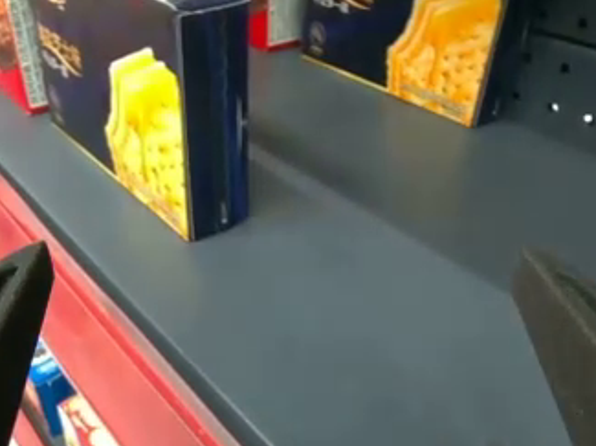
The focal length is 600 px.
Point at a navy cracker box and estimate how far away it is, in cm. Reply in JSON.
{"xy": [415, 24], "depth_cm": 40.0}
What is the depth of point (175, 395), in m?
0.221
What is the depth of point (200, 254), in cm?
29.1
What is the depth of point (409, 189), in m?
0.337
